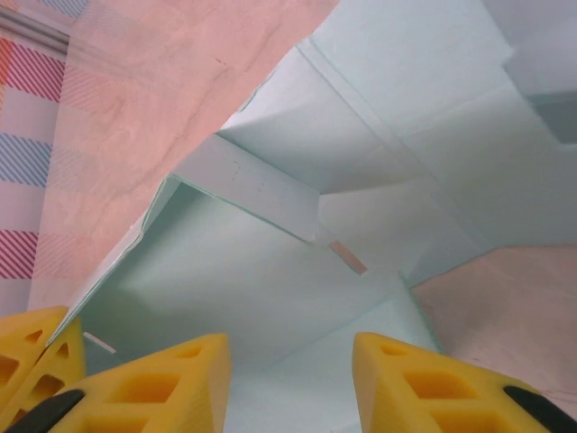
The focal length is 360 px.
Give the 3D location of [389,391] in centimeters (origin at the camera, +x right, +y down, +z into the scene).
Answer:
(1.9, 3.1, 6.2)

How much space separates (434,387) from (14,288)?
772mm

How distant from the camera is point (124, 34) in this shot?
44.6 centimetres

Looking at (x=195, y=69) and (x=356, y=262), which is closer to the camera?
(x=356, y=262)

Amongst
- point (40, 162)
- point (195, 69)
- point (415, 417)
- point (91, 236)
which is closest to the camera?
point (415, 417)

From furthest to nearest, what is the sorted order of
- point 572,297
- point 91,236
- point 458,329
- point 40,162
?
point 40,162, point 91,236, point 458,329, point 572,297

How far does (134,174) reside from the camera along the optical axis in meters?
0.364

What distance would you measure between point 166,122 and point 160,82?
0.172 ft

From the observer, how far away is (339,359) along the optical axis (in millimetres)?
163

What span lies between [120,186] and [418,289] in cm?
34.3

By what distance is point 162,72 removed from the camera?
352mm

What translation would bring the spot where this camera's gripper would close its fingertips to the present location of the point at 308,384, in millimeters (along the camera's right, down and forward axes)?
(10, 46, 78)

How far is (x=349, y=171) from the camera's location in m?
0.125

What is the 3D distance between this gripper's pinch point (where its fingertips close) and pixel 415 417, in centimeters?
4.3

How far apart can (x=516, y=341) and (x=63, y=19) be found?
83.0 centimetres

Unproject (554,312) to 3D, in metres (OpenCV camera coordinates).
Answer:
(0.088, 0.031, 0.115)

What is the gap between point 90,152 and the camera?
0.478m

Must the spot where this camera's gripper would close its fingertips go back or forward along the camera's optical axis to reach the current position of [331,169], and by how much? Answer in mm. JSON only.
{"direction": "forward", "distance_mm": 32}

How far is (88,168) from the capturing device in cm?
47.2

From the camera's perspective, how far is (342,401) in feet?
0.527

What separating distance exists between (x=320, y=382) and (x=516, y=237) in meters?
0.106

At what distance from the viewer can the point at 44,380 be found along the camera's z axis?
14.4cm

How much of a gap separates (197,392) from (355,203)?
0.292 feet

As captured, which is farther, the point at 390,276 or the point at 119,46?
the point at 119,46

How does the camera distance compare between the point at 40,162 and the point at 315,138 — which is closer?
the point at 315,138

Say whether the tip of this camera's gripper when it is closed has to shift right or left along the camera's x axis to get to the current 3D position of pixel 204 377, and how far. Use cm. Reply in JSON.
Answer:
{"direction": "left", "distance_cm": 1.7}

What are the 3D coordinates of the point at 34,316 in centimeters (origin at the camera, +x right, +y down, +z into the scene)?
(-10.7, 4.2, 15.0)
